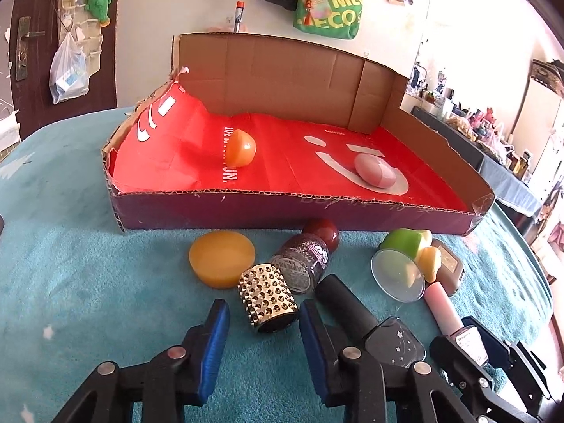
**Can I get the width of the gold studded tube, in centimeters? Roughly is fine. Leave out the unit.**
2

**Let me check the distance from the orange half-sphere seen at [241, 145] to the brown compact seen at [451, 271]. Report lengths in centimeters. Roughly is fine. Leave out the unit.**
21

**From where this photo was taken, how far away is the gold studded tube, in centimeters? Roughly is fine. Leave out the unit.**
11

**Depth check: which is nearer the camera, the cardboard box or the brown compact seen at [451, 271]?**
brown compact

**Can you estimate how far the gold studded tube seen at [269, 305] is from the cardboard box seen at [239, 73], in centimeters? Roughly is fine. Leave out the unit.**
33

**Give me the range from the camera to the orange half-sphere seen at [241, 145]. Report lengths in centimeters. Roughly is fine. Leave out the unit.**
20

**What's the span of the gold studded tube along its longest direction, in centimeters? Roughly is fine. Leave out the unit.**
3

